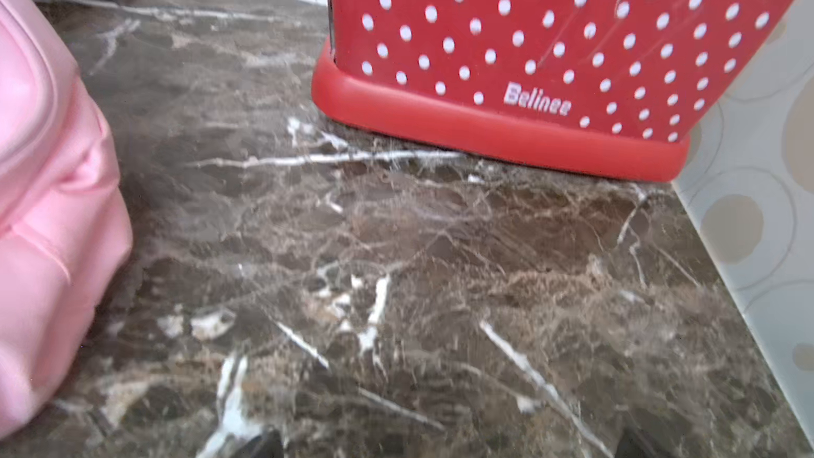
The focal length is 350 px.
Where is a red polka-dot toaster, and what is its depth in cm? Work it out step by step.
Location: (547, 37)
Edges: (318, 60), (750, 60)
Apparent size = 750 − 318 = 432 px
True size ≈ 26.6 cm
Distance = focal length × true size ÷ apparent size = 350 × 26.6 ÷ 432 = 21.6 cm
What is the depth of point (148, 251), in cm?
16.7
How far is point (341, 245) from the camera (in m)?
0.194
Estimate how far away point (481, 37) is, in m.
0.200
